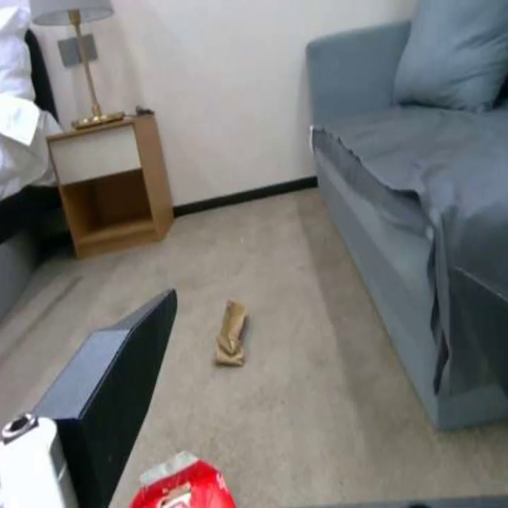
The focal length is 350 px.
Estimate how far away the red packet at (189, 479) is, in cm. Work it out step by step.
Actual size ≈ 12.3 cm
Opposite edges: (140, 479), (224, 479)
Apparent size = 224 - 140 = 84 px
Depth = focal length * actual size / apparent size = 350 * 12.3 / 84 = 51.2 cm
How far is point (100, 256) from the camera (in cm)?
160.3
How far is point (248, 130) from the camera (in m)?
1.862
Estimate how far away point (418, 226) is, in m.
0.495
